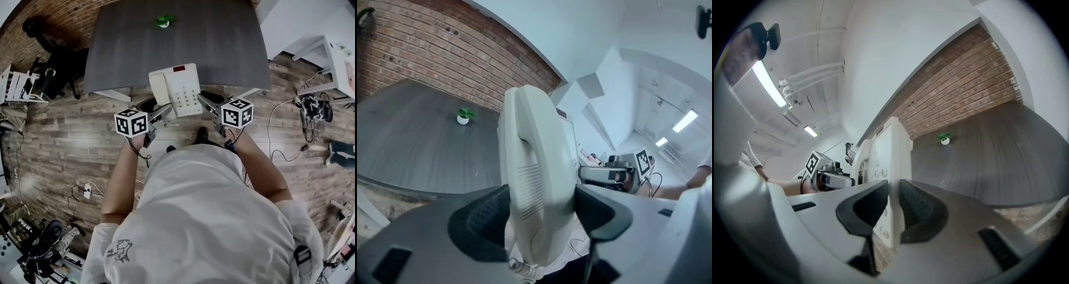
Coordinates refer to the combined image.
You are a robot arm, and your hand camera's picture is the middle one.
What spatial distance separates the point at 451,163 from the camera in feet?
1.029

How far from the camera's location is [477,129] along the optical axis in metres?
0.559

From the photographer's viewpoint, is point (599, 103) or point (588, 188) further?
point (599, 103)

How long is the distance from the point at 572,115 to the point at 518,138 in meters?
1.245

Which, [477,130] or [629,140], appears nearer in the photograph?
[477,130]

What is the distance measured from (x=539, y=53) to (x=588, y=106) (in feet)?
3.505

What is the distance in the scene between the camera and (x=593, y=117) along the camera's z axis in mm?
1733

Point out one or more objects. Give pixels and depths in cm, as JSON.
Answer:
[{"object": "handset", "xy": [534, 171], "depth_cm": 9.6}]

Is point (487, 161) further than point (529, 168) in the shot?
Yes

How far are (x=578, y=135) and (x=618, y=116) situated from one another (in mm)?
1247

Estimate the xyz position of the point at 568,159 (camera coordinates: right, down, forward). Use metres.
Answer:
(0.027, 0.014, 0.080)

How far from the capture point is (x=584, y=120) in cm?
171.9

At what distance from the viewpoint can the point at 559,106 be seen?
1.020 meters

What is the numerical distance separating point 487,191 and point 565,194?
60 mm

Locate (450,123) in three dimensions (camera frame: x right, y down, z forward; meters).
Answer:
(-0.431, -0.086, 0.448)

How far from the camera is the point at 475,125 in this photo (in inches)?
22.99

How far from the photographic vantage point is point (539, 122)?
0.080 m

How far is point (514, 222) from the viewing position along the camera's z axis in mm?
83
